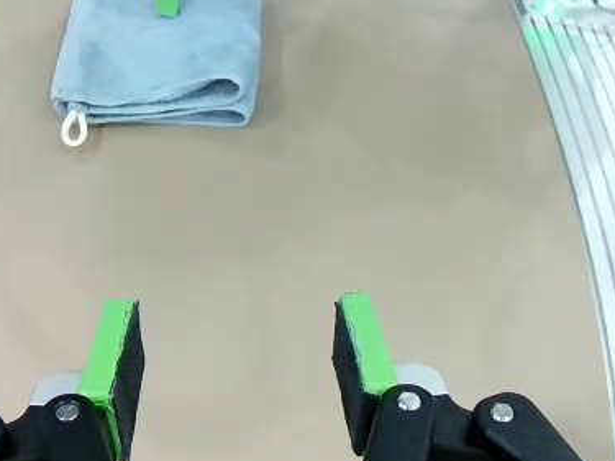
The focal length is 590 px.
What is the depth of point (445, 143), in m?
0.51
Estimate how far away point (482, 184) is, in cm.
48.5
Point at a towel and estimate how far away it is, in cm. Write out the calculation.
Location: (132, 66)
Edge pixels: (58, 63), (258, 63)
Apparent span = 258 - 58 = 200 px
Real span ≈ 18.2 cm
Depth = focal length · real span / apparent span = 590 · 18.2 / 200 = 53.7 cm
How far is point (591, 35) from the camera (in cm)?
80.9
